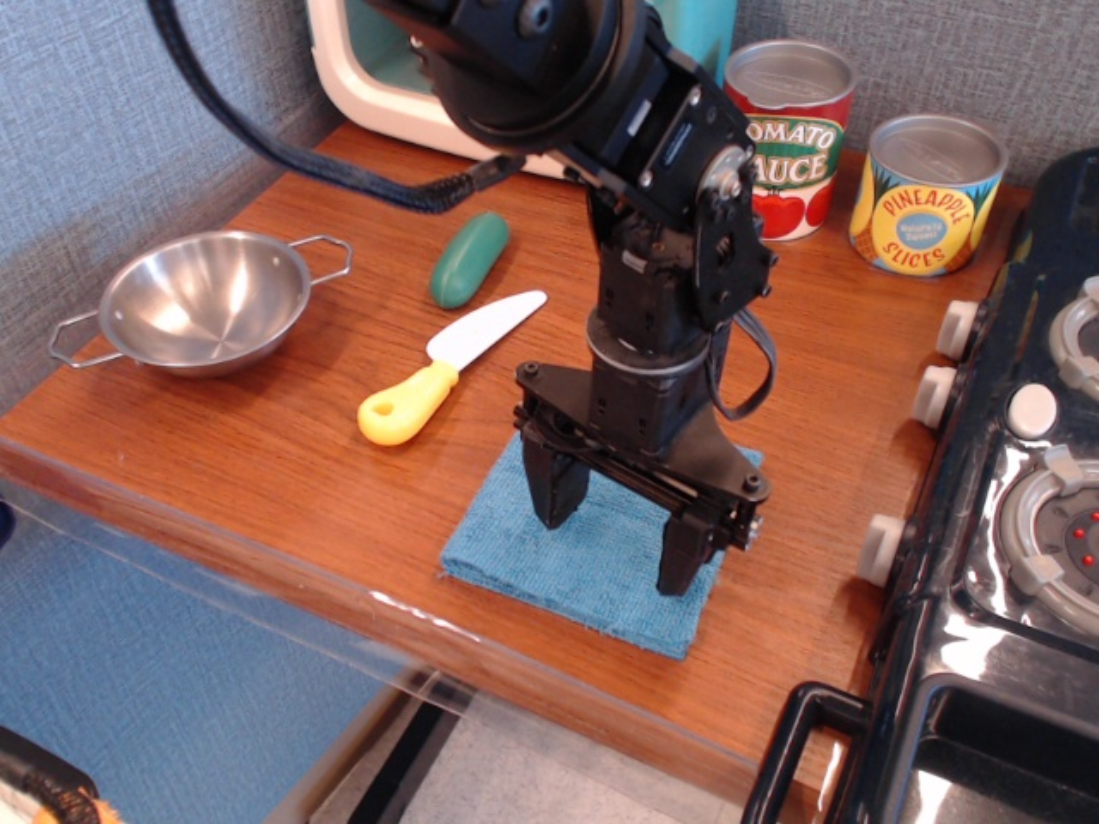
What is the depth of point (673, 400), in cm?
34.0
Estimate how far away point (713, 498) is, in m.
0.35
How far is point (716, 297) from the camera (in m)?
0.31
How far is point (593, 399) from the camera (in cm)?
35.1
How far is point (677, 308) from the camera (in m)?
0.31
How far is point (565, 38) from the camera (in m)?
0.20
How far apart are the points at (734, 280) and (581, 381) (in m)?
0.09
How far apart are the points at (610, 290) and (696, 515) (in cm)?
8.6
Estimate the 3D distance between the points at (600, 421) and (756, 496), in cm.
5.8
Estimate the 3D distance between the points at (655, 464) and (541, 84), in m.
0.17
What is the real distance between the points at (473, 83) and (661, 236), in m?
0.11
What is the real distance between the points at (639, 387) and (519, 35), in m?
0.15
